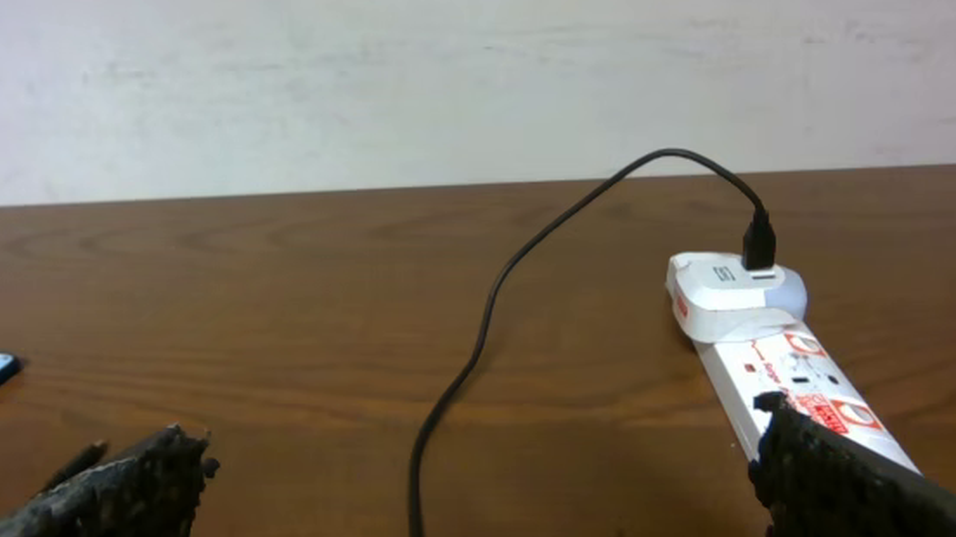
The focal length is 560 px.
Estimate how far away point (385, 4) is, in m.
0.529
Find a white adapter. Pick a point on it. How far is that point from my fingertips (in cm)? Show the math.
Where the fingertips would meet: at (461, 475), depth ~ 9.5 cm
White adapter: at (738, 307), depth ~ 32.0 cm
Forward = object depth - fingertip depth = 32.0 - 9.5 = 22.5 cm
Right of the fingertips ~ 15.8 cm
Down from the fingertips ~ -1.3 cm
Straight-line distance = sqrt(forward**2 + right**2 + down**2) = sqrt(22.5**2 + 15.8**2 + (-1.3)**2) = 27.5 cm
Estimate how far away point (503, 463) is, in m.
0.297
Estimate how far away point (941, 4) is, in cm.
49.7
